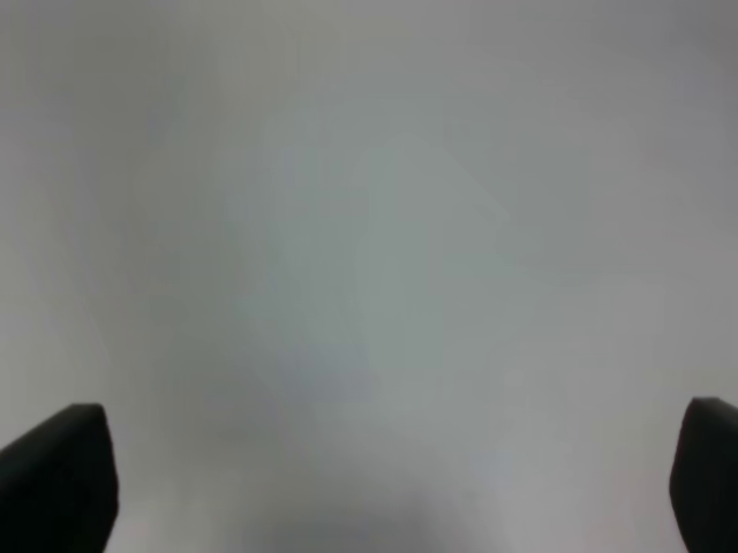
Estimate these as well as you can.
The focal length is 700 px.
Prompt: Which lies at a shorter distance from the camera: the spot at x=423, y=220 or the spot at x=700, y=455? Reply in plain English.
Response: Of the spot at x=423, y=220 and the spot at x=700, y=455, the shallower in depth is the spot at x=700, y=455.

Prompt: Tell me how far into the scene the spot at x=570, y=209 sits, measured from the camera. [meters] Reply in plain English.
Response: Measured from the camera, the spot at x=570, y=209 is 0.333 metres away.

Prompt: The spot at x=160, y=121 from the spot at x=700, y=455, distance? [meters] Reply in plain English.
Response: The straight-line distance between the spot at x=160, y=121 and the spot at x=700, y=455 is 0.311 metres.

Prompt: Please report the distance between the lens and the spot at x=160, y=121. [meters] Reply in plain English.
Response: Looking through the camera, the spot at x=160, y=121 is about 0.357 metres away.

